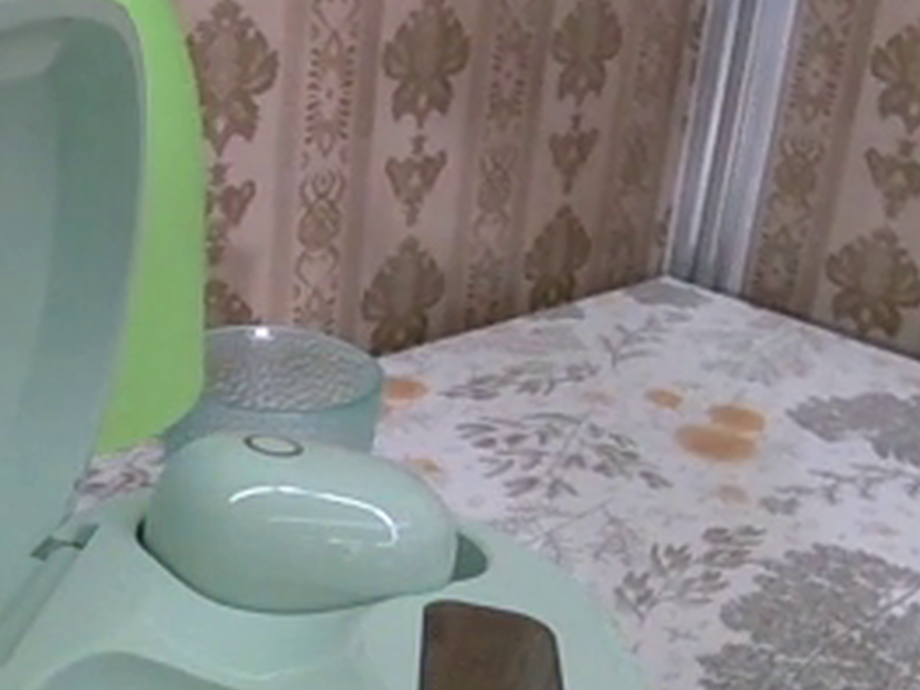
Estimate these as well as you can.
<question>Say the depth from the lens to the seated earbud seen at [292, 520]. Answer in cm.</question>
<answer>8.7 centimetres.</answer>
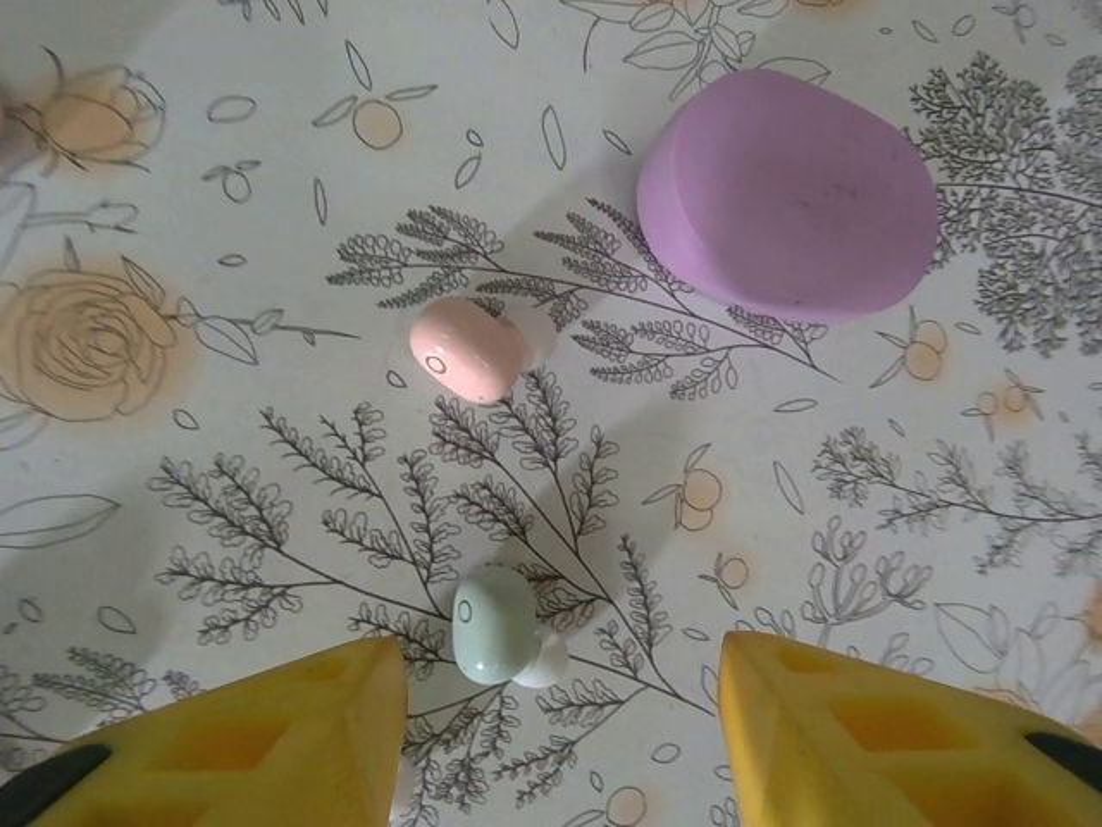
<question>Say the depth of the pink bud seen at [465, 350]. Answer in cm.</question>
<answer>11.9 centimetres.</answer>
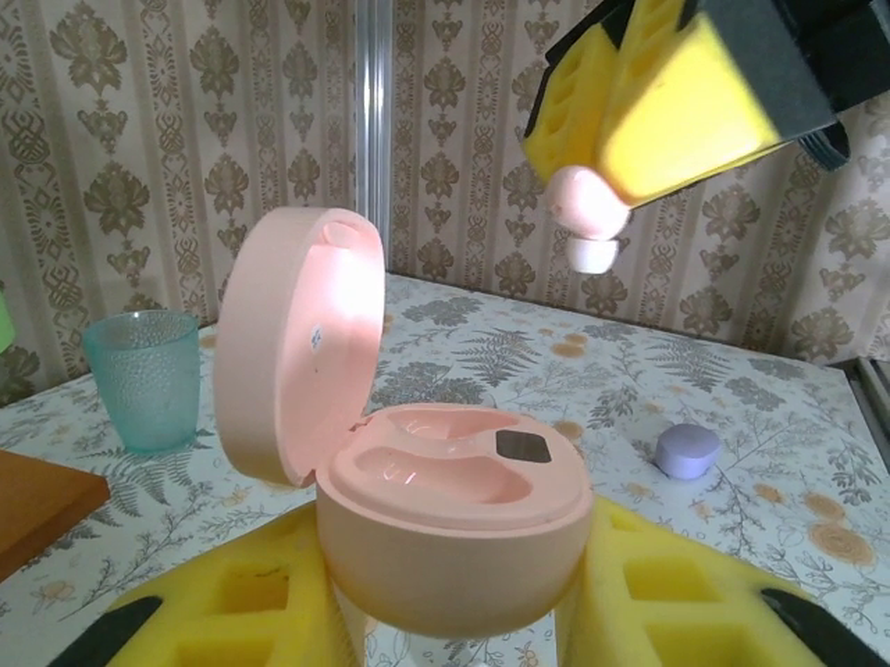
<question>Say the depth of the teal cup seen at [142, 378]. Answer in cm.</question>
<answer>38.3 centimetres.</answer>
